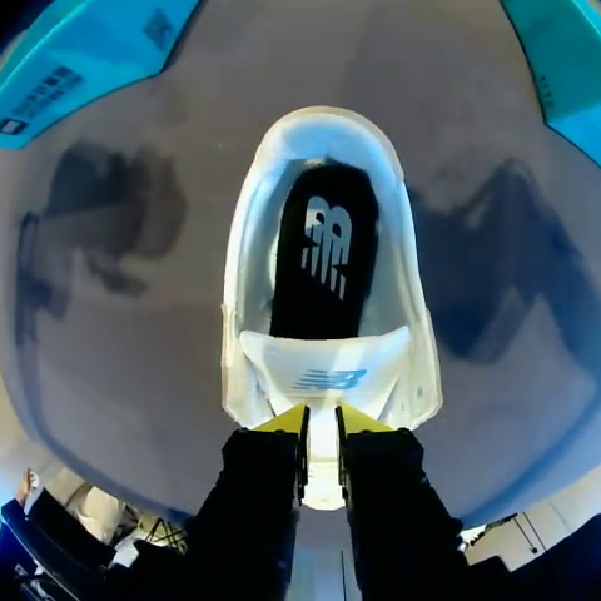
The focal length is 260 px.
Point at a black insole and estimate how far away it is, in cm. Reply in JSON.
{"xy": [327, 232], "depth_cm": 14.8}
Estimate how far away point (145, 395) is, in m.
0.221
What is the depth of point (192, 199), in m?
0.179
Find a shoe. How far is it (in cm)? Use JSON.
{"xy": [327, 324], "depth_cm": 16.1}
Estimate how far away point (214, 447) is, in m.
0.236
